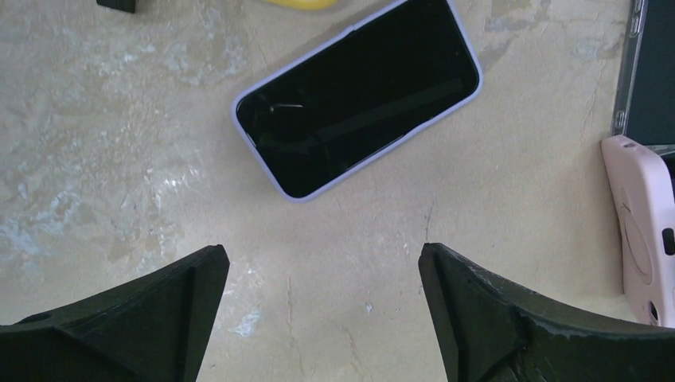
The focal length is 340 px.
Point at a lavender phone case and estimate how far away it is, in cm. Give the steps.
Location: (358, 99)
Edge pixels: (256, 158), (464, 29)
Size in the image = √((464 - 256)² + (158 - 29)²) = 245 px
Real size ≈ 15.0 cm
Depth = focal length · real size / size in the image = 340 · 15.0 / 245 = 20.8 cm
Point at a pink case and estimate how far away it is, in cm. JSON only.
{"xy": [645, 223], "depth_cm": 22.3}
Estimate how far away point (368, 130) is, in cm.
21.3
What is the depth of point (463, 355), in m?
0.10
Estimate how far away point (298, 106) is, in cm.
20.2
